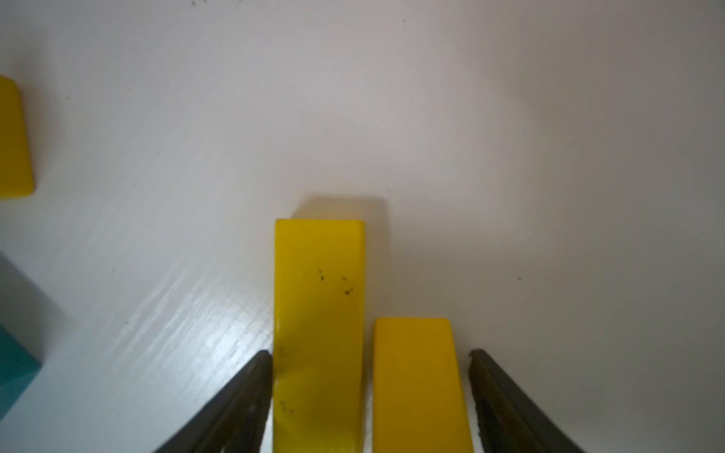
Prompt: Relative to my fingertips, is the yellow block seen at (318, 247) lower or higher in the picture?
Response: higher

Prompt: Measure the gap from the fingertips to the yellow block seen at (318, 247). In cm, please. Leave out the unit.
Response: 5

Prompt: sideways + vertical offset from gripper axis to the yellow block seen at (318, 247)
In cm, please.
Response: left: 2 and up: 4

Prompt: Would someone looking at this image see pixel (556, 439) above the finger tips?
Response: no

